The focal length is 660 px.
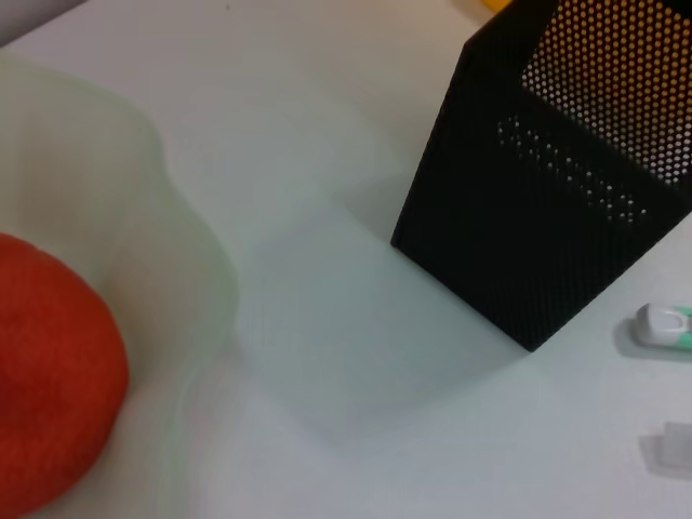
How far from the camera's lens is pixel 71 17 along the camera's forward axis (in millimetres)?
305

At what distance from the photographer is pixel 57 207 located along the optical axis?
0.23 metres

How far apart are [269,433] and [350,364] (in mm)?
38

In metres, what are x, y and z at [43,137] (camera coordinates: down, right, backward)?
(-0.042, -0.099, -0.223)

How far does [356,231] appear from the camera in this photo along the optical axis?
270mm

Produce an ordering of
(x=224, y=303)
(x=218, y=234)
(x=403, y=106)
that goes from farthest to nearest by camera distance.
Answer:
(x=403, y=106) → (x=218, y=234) → (x=224, y=303)

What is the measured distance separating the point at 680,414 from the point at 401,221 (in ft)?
0.41

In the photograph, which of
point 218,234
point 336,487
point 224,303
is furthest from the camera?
point 218,234

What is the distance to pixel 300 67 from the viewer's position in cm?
30.8

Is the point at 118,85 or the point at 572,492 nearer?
the point at 572,492

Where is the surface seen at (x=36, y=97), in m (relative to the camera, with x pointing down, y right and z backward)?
(-0.055, -0.100, -0.220)

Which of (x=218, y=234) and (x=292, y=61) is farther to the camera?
(x=292, y=61)

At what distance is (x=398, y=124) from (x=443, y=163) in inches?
3.37

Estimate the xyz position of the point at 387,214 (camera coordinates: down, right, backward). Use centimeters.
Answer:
(-2.0, 2.1, -27.6)

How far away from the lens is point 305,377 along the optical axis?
23.9 centimetres

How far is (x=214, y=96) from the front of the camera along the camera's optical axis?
29.4cm

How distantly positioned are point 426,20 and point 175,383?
0.761 feet

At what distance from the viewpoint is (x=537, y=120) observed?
178mm

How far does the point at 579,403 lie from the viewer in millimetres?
245

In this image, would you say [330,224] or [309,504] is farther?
[330,224]

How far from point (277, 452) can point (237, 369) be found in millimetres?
33

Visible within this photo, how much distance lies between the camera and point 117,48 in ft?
0.98
